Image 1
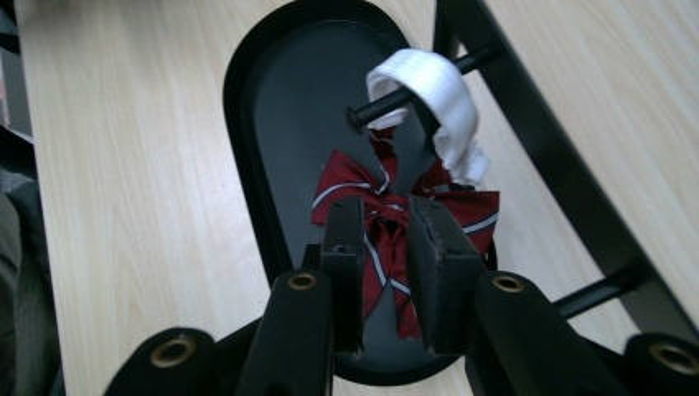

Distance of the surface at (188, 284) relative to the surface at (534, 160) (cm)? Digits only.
27.7

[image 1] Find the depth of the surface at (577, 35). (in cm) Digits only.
28.3

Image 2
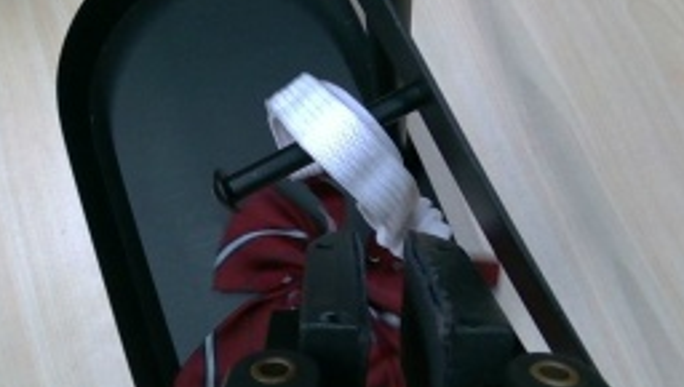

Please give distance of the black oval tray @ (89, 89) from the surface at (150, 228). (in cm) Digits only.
8.6

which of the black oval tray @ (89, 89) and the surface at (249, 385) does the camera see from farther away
black oval tray @ (89, 89)

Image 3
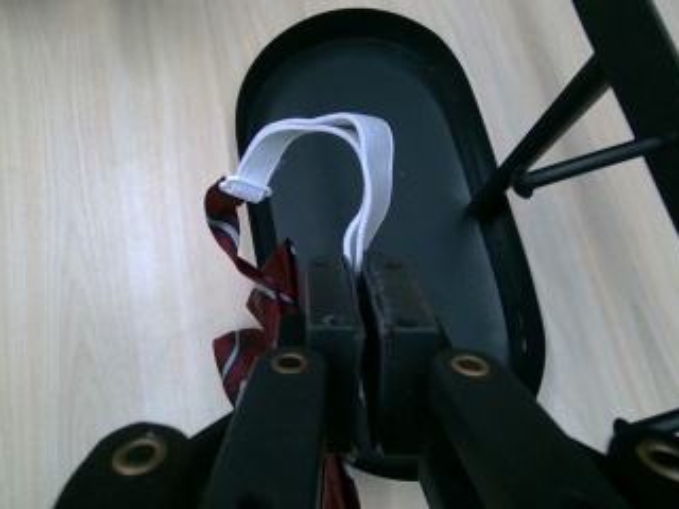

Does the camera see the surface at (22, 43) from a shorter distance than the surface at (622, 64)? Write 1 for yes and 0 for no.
0

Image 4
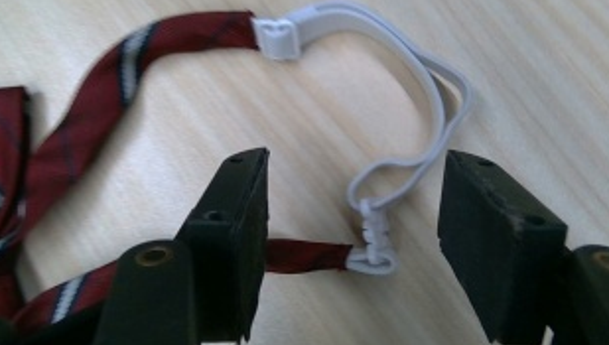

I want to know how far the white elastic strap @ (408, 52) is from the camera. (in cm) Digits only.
12.5

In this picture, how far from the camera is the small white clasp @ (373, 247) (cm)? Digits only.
12.2

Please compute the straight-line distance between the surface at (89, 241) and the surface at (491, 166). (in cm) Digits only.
11.7

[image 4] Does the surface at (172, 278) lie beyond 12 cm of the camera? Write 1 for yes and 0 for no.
0

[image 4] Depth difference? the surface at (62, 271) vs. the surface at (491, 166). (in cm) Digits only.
4.8

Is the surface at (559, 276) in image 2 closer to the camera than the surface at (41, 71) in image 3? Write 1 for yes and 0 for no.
1

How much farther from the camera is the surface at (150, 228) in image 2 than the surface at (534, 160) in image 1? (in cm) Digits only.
19.5

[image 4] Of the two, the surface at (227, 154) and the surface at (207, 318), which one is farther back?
surface at (227, 154)

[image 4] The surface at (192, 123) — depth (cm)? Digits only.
13.3

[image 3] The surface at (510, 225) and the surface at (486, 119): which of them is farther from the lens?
surface at (486, 119)

